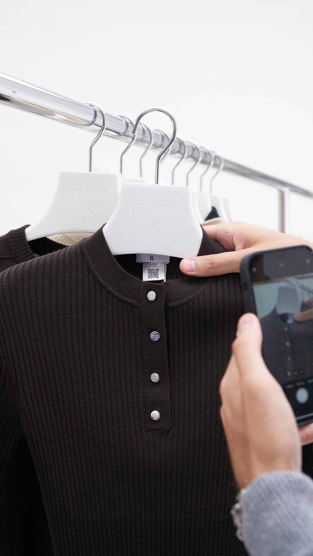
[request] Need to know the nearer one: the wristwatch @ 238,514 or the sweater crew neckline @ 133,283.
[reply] wristwatch
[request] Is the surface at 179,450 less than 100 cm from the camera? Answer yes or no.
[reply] yes
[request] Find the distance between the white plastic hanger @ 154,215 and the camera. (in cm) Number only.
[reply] 78.9
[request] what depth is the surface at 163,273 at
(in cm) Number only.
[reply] 84.2
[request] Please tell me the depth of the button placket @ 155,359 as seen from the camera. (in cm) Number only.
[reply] 77.3
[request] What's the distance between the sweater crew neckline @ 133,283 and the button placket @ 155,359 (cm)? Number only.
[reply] 10.3
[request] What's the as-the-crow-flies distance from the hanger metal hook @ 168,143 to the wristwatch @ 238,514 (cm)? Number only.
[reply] 54.9
